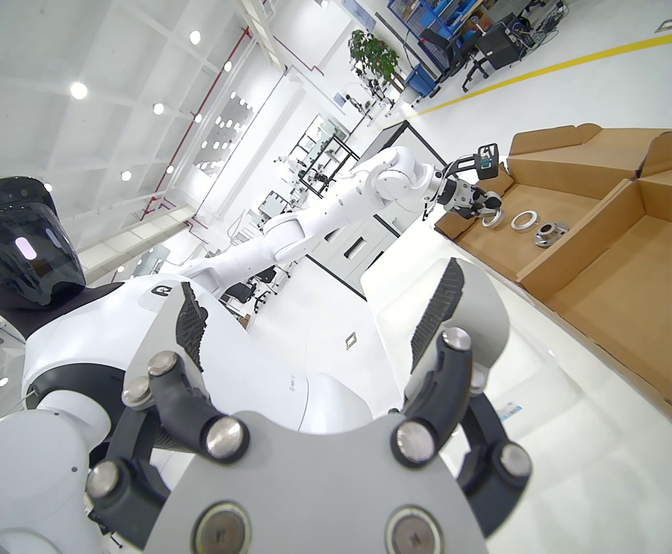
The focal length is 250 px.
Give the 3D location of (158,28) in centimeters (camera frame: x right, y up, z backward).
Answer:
(-236.7, 346.5, -334.3)

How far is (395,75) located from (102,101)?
453.3 cm

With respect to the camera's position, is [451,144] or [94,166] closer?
[451,144]

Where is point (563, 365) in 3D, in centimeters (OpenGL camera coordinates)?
(32.3, -13.0, -31.7)

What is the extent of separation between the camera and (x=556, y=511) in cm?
23.4

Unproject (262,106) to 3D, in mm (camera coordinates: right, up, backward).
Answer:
(-1390, 3637, -5544)

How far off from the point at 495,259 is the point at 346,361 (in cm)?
176.3

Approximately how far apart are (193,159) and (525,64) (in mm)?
6189

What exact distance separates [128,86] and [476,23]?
496.4cm

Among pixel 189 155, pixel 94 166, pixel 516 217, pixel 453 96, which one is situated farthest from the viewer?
pixel 189 155

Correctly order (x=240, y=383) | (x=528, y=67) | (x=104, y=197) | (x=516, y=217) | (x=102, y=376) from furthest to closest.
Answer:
(x=104, y=197), (x=528, y=67), (x=516, y=217), (x=240, y=383), (x=102, y=376)

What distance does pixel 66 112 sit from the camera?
311.8 cm

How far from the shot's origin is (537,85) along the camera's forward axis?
6.632ft

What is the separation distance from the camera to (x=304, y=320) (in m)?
3.379

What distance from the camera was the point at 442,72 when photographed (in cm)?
375.4

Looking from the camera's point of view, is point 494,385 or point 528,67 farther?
point 528,67

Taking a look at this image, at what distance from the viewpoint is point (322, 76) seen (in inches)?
209.11

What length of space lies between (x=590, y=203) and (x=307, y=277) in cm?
390.6

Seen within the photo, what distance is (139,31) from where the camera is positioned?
10.558ft

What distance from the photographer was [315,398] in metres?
0.509

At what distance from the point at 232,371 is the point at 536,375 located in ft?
1.541

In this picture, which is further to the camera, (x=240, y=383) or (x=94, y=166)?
(x=94, y=166)

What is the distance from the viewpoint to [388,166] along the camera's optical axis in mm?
524
